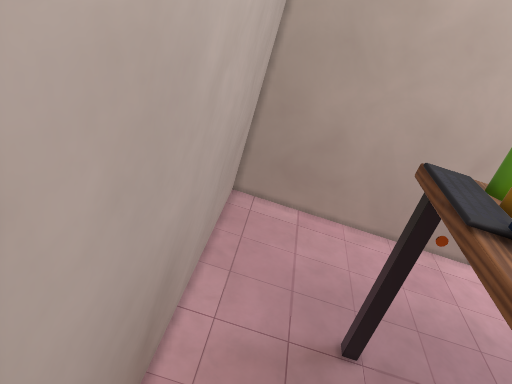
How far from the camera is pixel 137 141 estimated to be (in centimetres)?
43.2

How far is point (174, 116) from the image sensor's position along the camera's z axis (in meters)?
0.549

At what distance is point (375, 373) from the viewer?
1.336 m

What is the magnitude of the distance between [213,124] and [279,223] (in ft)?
4.058

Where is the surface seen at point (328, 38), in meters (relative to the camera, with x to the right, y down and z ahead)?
(0.356, -0.754, 1.848)

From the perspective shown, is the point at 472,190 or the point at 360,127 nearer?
the point at 472,190

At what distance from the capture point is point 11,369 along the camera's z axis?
312 millimetres

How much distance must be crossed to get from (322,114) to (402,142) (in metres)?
0.453

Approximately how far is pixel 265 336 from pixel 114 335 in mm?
830

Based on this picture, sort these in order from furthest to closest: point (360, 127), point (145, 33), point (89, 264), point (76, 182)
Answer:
1. point (360, 127)
2. point (89, 264)
3. point (145, 33)
4. point (76, 182)

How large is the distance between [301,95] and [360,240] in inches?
34.68

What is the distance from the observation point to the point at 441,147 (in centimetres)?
199.4

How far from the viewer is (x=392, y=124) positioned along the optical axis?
77.91 inches

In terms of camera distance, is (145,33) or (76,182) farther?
(145,33)

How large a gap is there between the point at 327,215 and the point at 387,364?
3.277ft

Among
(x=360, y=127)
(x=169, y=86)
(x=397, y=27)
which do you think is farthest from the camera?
(x=360, y=127)

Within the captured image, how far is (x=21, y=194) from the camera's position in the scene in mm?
250

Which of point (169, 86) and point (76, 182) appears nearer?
point (76, 182)

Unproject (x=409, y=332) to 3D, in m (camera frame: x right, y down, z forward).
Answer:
(0.644, 0.589, 1.579)

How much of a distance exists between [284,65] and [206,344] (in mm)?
1376

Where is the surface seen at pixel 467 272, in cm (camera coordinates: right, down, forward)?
(122.4, 46.6, 217.9)

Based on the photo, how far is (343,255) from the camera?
6.441 feet

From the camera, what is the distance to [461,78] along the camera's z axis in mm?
1842
